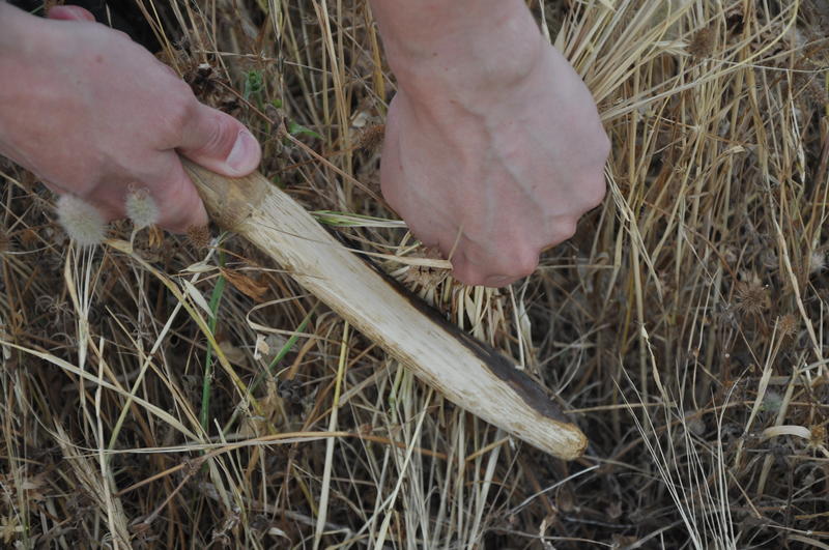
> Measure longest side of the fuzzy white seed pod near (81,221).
around 2.4 cm
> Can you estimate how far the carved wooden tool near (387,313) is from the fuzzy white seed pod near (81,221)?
around 13.4 cm
